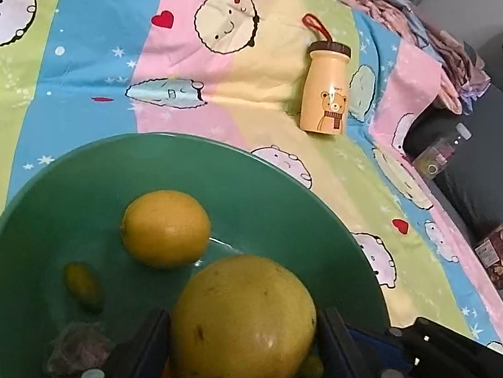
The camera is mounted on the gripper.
Spin the picture half a turn in its own plane. Which side of the yellow lemon is the yellow bear bottle near (324, 89) on then, left or right?
Answer:
Left
If the small green fruit near (83, 280) were nudged slightly to the right from the camera's view, would the small green fruit near (83, 280) and the yellow bear bottle near (324, 89) end up closer together or further apart?
Answer:
Closer together
If a point cloud filter discards everything beyond a cutoff distance, which of the yellow lemon or the yellow bear bottle near (324, 89) could survive while the other is cut?
Answer:
The yellow lemon
If the photo is rotated 90 degrees clockwise, which ends up farther right: the yellow lemon or the wrapped candy near (73, 347)?
Answer:
The yellow lemon
If a box is put right beside the yellow lemon on its right-hand side in the picture, is it horizontally closer to the small green fruit near (83, 280) than the yellow lemon is?
Answer:
No
After flipping this image so left swaps with right, is the green bowl near (42, 198) on the right or left?
Answer:
Right
